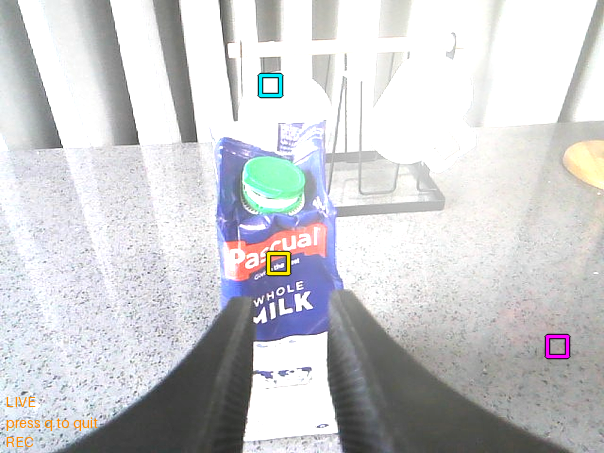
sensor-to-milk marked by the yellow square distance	0.226 m
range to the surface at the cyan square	0.413 m
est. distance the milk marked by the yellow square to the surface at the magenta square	0.271 m
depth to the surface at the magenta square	0.370 m
